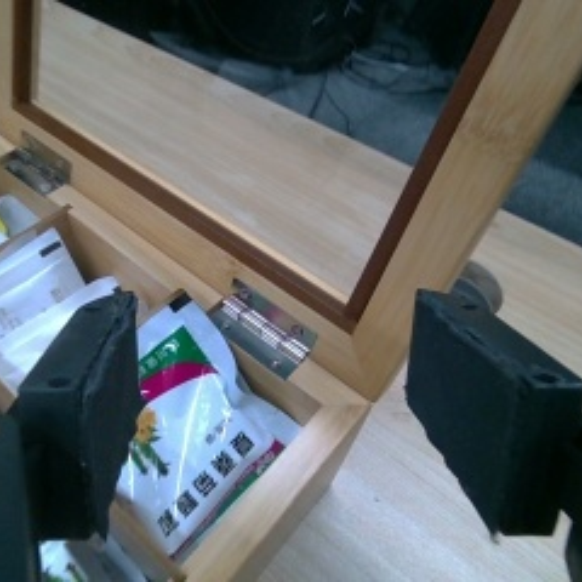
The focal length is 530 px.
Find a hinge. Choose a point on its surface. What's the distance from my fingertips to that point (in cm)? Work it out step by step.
Where the fingertips would meet: pixel (271, 321), depth: about 11.2 cm
Hinge: pixel (258, 323), depth: about 19.3 cm
Ahead = object depth - fingertip depth = 19.3 - 11.2 = 8.1 cm
Right of the fingertips: about 0.2 cm
Down from the fingertips: about 0.5 cm
Distance = sqrt(ahead^2 + right^2 + down^2) = sqrt(8.1^2 + 0.2^2 + 0.5^2) = 8.1 cm
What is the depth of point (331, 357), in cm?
18.1
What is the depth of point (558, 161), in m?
1.51
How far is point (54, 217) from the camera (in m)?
0.23
